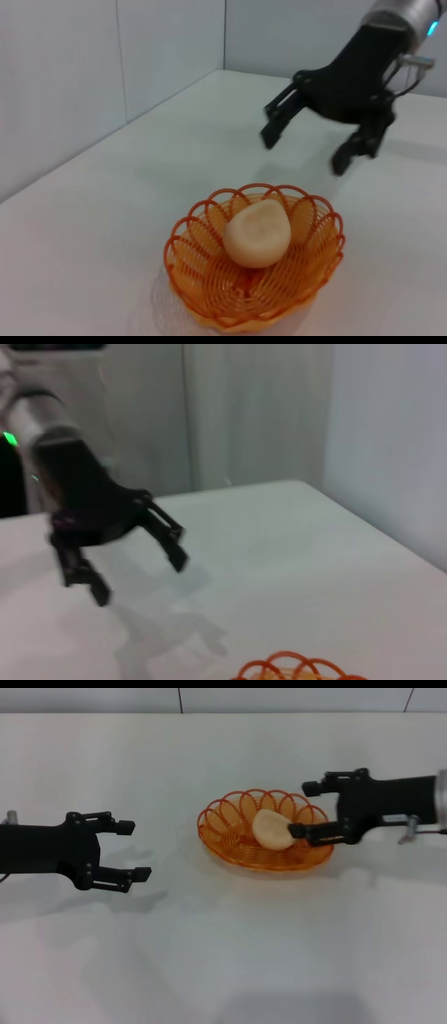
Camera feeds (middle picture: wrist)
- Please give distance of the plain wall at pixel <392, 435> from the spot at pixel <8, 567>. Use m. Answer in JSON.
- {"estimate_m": 0.568}
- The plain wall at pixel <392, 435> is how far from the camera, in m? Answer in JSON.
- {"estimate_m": 0.638}
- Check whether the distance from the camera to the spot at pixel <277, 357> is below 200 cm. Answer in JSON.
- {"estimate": true}
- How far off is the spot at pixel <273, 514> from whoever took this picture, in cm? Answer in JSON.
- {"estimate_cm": 71.0}
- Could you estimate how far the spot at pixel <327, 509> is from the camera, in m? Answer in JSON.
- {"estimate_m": 0.731}
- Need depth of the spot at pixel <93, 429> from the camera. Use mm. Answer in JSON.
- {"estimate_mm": 1690}
